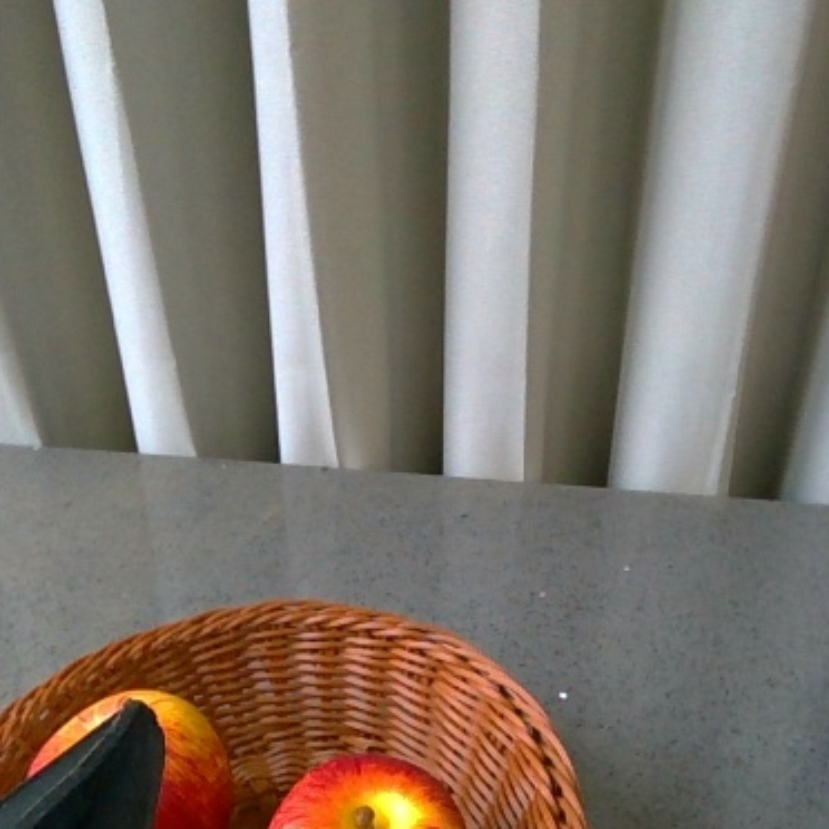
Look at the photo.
What's the approach-axis offset to the wicker basket at (297, 680) from the fingertips in cm?
25.2 cm
What forward distance along the tool axis separates the fingertips from the red-and-yellow apple at (194, 796) in cm?
15.6 cm
Give me the side offset to the red-and-yellow apple at (194, 796), measured from the fingertips. Answer in cm.
left 9.5 cm
